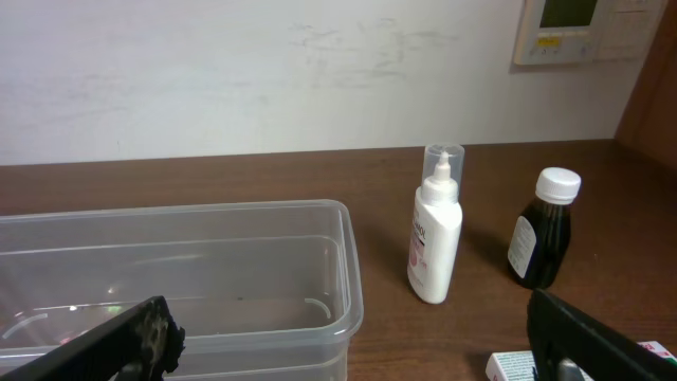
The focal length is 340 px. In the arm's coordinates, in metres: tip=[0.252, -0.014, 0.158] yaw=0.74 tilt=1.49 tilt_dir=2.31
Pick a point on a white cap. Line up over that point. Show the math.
White cap: pixel (557, 186)
Going straight down, the gripper lands: below the picture
Offset right in the picture: about 0.181 m
Offset up in the picture: about 0.180 m
Picture right, in the arm's axes = (cos(yaw), sin(yaw)) = (cos(0.74), sin(0.74)) = (0.738, 0.674)
Picture up, in the arm's axes = (-sin(yaw), cos(yaw)) = (-0.674, 0.738)
Move = offset right * picture right + offset up * picture up = 0.181 * (0.738, 0.674) + 0.180 * (-0.674, 0.738) = (0.012, 0.255) m
New position = tip + move = (0.252, -0.014) + (0.012, 0.255) = (0.264, 0.241) m
Distance to move = sqrt(0.012^2 + 0.255^2) = 0.255 m
Already lined up (within 0.02 m)? 0.255 >= 0.02, so no
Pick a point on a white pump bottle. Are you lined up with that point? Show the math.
White pump bottle: pixel (436, 235)
Going straight down, the gripper lands: below the picture
Offset right in the picture: about 0.078 m
Offset up in the picture: about 0.156 m
Picture right, in the arm's axes = (cos(yaw), sin(yaw)) = (cos(0.74), sin(0.74)) = (0.738, 0.674)
Picture up, in the arm's axes = (-sin(yaw), cos(yaw)) = (-0.674, 0.738)
Move = offset right * picture right + offset up * picture up = 0.078 * (0.738, 0.674) + 0.156 * (-0.674, 0.738) = (-0.048, 0.168) m
New position = tip + move = (0.252, -0.014) + (-0.048, 0.168) = (0.204, 0.154) m
Distance to move = sqrt((-0.048)^2 + 0.168^2) = 0.175 m
Lined up (within 0.02 m)? 0.175 >= 0.02, so no
